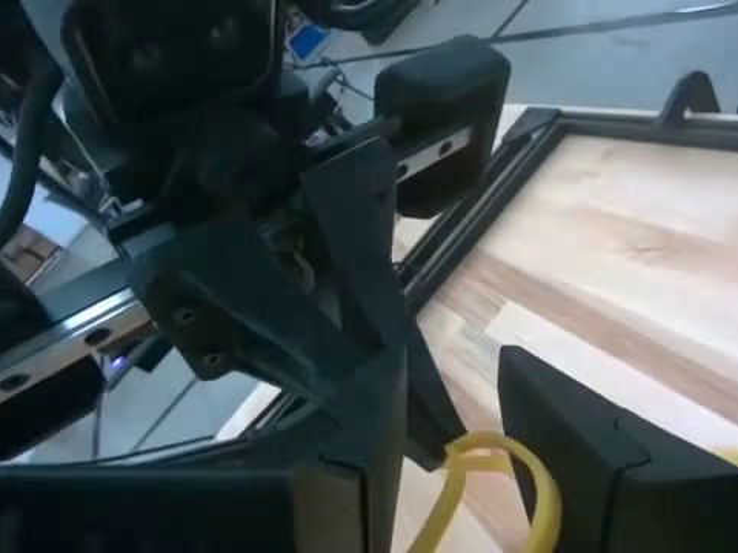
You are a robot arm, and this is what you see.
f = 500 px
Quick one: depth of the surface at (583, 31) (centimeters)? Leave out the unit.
252.4
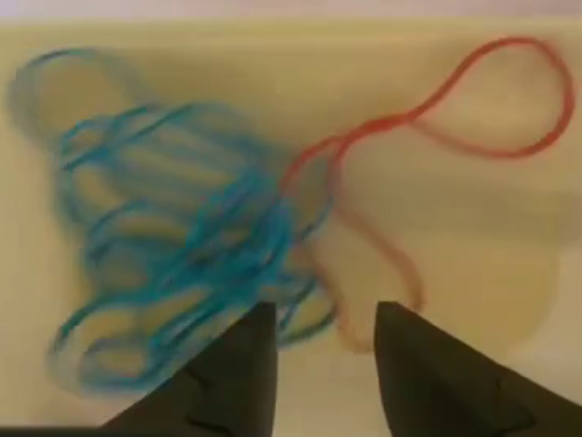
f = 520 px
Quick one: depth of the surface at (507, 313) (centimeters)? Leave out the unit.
18.7
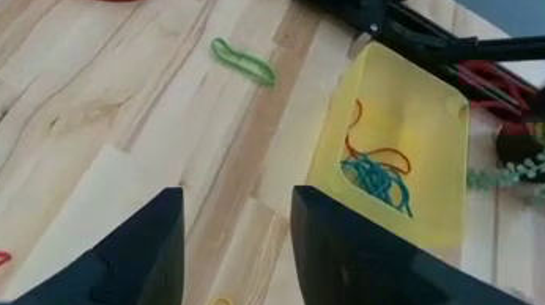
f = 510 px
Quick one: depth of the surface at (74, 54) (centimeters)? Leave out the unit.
44.2
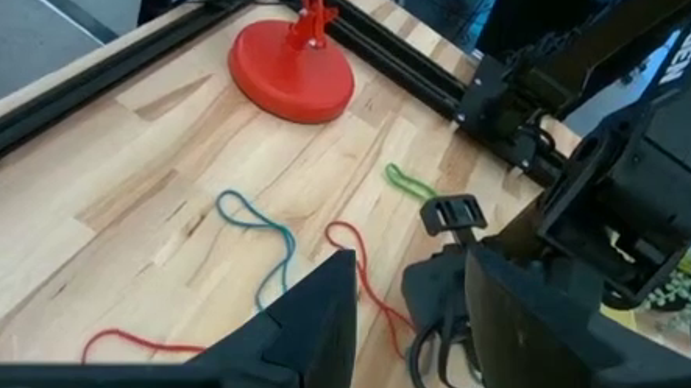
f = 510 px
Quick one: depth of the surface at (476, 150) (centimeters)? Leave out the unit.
68.2
